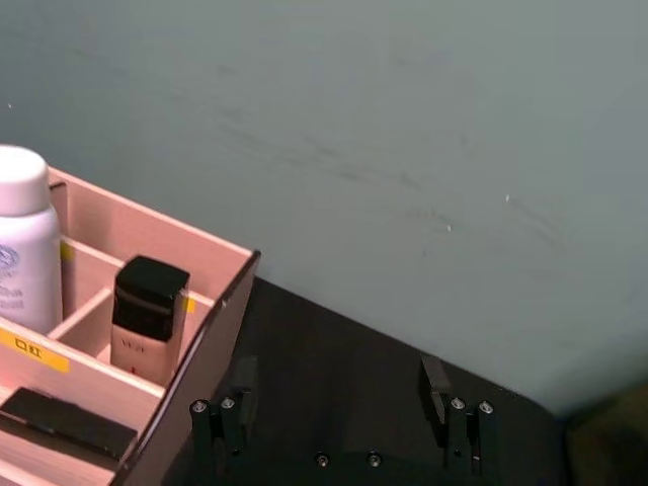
Could you tell me how far apart the point at (x=506, y=391) and the point at (x=606, y=317) really are (cm)? Tell me briefly.

Best guess: 13.7 cm.

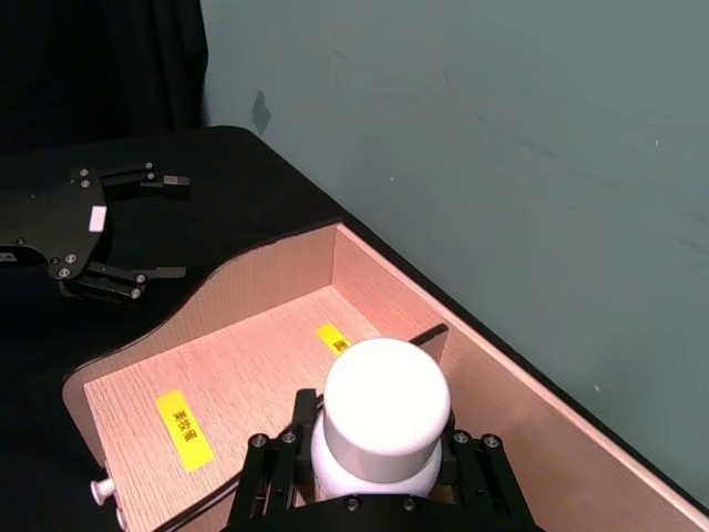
Could you tell me how far apart the point at (x=482, y=501) and the point at (x=414, y=103) really are (cm)? Tell me briefly.

Best guess: 39.9 cm.

